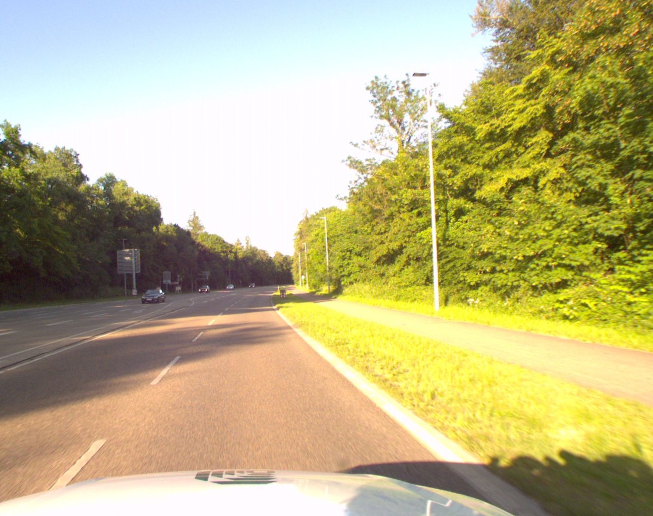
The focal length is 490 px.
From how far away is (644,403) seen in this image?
22.4ft

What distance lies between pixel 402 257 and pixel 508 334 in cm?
2065

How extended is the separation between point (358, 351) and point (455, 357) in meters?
1.97

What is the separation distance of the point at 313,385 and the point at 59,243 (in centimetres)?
4403

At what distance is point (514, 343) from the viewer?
1236 cm

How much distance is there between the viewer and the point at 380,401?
21.9ft

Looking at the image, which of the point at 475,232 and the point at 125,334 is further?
the point at 475,232

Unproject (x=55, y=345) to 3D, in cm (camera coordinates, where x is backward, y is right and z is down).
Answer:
(-1202, -736, 235)

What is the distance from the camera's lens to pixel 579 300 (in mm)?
15044

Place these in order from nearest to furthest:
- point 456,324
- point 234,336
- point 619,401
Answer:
1. point 619,401
2. point 234,336
3. point 456,324

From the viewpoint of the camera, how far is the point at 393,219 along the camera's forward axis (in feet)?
129

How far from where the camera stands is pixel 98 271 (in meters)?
55.2

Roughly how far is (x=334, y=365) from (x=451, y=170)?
633 inches

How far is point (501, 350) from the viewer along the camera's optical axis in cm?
1145

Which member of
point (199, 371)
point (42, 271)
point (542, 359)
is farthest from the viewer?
point (42, 271)

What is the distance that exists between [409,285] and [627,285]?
1625 centimetres

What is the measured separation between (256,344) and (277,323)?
7158 mm

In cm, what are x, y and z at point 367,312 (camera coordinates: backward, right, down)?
(-2575, 187, 277)

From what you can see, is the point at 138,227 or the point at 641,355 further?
the point at 138,227

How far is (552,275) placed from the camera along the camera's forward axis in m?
16.2

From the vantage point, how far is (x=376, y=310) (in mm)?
26505

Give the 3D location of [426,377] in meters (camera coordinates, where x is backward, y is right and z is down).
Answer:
(-8.74, 1.61, 2.02)

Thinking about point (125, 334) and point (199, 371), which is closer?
point (199, 371)
